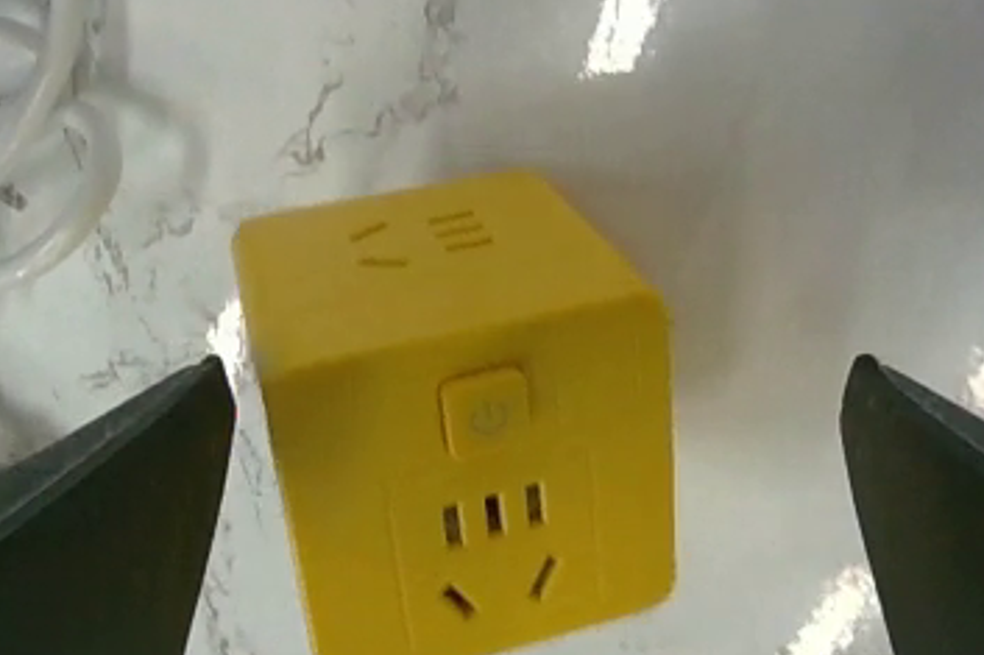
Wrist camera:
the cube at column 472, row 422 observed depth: 6.1 in
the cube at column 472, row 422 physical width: 2.3 in
